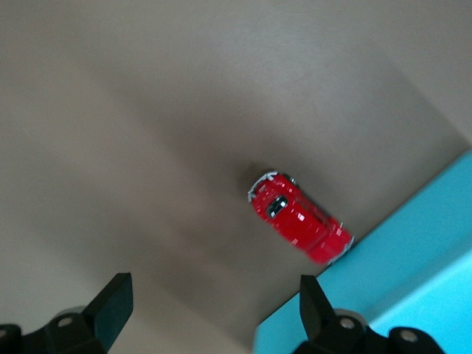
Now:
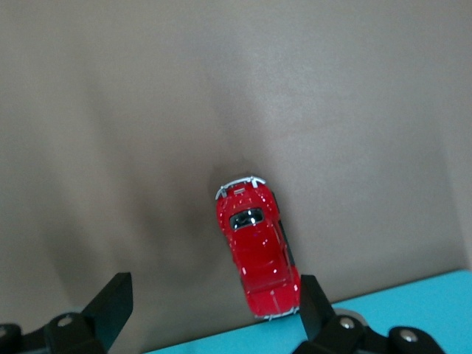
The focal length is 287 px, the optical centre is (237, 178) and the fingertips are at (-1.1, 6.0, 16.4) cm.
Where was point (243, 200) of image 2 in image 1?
[269, 192]
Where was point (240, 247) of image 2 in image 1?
[283, 226]
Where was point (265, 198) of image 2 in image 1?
[283, 183]
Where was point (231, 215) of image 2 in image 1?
[266, 208]
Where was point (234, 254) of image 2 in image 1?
[282, 233]
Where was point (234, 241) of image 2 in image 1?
[277, 224]
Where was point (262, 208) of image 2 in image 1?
[284, 193]
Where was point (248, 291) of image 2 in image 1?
[306, 251]
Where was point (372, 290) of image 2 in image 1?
[401, 203]
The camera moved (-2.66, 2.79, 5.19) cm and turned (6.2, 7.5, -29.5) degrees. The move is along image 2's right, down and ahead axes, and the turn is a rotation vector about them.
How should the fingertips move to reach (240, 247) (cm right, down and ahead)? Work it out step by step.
In image 1: (283, 226)
Lens distortion: small
Without the rotation = (283, 226) rotated by (-6.2, -7.5, 29.5) degrees = (209, 264)
Parallax in x = 209 - 240 = -31 px
Pixels from centre = 209 - 237 = -28 px
Depth = (focal length * move right - pixels from centre * move ahead) / parallax = (287 * (-2.66) - (-28) * 5.19) / (-31) = (-763.42 - (-145.32)) / (-31) = -618.1 / (-31) = 19.9 cm
Right of the camera = (x - centre x) * depth / focal length = (240 - 237) * 19.9 / 287 = 0.2 cm
Down from the camera = (y - centre y) * depth / focal length = (247 - 178) * 19.9 / 287 = 4.8 cm
Offset = (right, down, depth) - fingertips = (0.2, 4.8, 19.9) - (-1.1, 6.0, 16.4) = (1.3, -1.2, 3.5) cm
Would the fingertips close on that exact spot? no
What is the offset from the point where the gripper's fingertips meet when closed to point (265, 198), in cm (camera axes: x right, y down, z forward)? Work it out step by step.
In image 1: (283, 183)
Lens distortion: small
Without the rotation = (283, 183) rotated by (-6.2, -7.5, 29.5) degrees = (231, 225)
Parallax in x = 231 - 265 = -34 px
Pixels from centre = 231 - 237 = -6 px
Depth = (focal length * move right - pixels from centre * move ahead) / parallax = (287 * (-2.66) - (-6) * 5.19) / (-34) = (-763.42 - (-31.14)) / (-34) = -732.28 / (-34) = 21.5 cm
Right of the camera = (x - centre x) * depth / focal length = (265 - 237) * 21.5 / 287 = 2.1 cm
Down from the camera = (y - centre y) * depth / focal length = (198 - 178) * 21.5 / 287 = 1.5 cm
Offset = (right, down, depth) - fingertips = (2.1, 1.5, 21.5) - (-1.1, 6.0, 16.4) = (3.2, -4.5, 5.1) cm
Would the fingertips close on that exact spot? no
